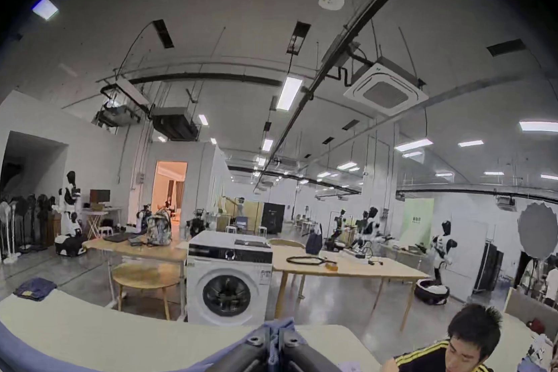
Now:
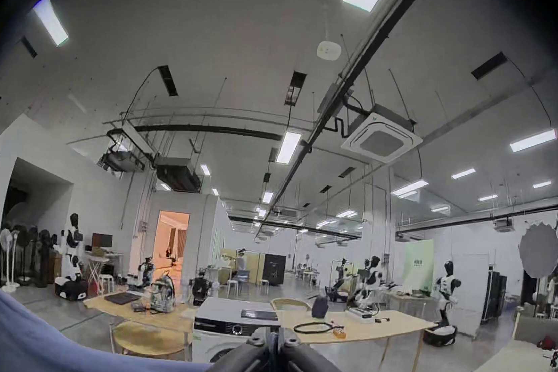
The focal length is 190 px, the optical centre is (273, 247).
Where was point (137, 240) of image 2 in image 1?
[135, 192]
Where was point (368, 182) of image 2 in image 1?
[372, 135]
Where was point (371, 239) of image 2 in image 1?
[371, 194]
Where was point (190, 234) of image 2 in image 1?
[188, 183]
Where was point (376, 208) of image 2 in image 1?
[378, 162]
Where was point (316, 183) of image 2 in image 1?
[318, 134]
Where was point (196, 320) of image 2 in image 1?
[191, 247]
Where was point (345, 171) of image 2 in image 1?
[349, 123]
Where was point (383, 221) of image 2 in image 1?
[384, 176]
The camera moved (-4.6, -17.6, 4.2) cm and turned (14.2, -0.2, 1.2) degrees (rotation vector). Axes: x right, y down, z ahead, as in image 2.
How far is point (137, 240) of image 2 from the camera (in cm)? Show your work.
In image 1: (135, 192)
Lens distortion: too large to triangulate
Depth ≈ 508.3 cm
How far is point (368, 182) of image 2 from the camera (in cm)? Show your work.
In image 1: (372, 135)
Lens distortion: too large to triangulate
Depth ≈ 639.0 cm
